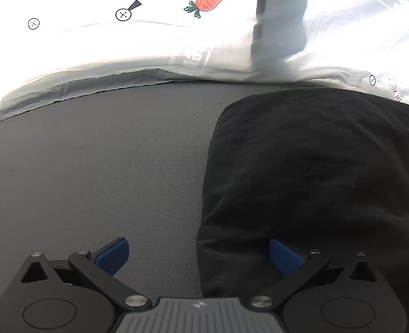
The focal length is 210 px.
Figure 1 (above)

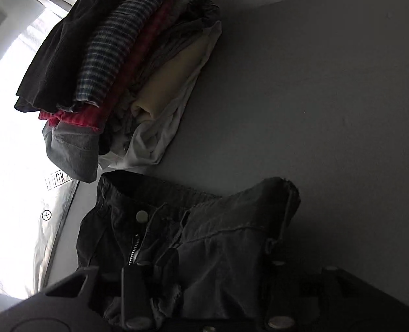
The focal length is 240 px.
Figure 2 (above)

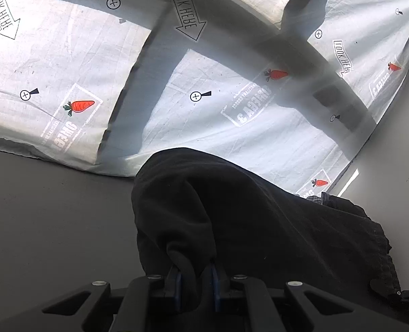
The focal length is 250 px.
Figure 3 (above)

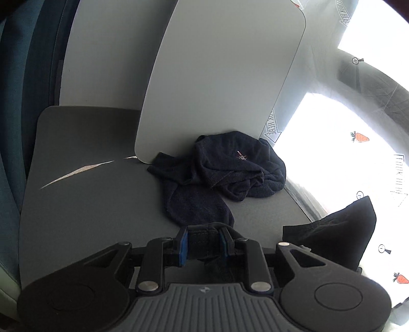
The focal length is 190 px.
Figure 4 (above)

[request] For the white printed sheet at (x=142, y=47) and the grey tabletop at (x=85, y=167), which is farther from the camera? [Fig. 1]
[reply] The white printed sheet
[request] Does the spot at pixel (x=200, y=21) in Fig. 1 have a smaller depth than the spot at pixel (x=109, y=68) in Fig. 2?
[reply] Nope
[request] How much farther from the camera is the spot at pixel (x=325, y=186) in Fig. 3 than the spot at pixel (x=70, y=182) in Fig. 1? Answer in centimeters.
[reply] 70.5 cm
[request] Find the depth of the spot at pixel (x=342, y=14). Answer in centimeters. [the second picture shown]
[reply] Roughly 23.0 cm
